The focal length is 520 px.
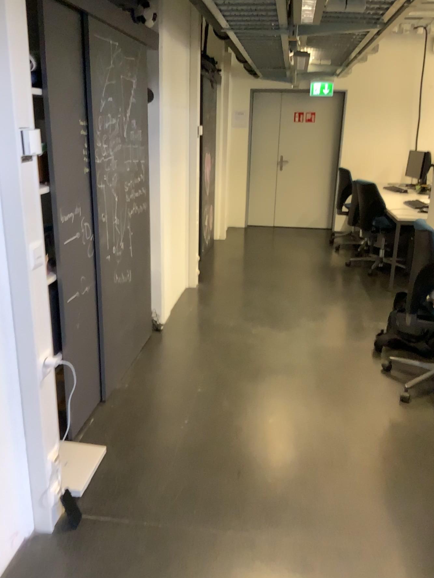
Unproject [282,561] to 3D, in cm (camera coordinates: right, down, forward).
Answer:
(24, 101, 195)

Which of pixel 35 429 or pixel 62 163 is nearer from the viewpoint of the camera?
pixel 35 429

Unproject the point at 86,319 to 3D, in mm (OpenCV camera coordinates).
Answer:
(-666, 158, 2679)

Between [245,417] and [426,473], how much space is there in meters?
0.94

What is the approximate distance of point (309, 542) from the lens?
2040mm

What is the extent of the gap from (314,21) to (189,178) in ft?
7.49

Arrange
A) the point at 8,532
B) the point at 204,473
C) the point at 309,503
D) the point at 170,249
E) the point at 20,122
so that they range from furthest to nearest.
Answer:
1. the point at 170,249
2. the point at 204,473
3. the point at 309,503
4. the point at 8,532
5. the point at 20,122

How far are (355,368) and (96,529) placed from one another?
202cm

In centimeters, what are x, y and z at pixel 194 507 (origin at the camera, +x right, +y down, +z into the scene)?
(-9, 91, 219)

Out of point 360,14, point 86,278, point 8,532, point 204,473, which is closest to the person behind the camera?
point 8,532

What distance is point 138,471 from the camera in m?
2.41

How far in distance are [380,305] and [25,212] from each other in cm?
374

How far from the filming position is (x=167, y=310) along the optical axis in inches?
170

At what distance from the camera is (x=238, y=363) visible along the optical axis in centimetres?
351

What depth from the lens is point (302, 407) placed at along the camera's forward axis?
9.79 feet

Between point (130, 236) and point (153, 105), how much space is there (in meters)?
0.98

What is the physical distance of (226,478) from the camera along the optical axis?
2.38 metres

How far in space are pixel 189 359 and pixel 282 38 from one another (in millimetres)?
2157

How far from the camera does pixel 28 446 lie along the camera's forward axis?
6.39ft

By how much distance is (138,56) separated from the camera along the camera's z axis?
10.4 feet

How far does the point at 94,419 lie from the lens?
2.81 m

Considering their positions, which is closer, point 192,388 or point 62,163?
point 62,163
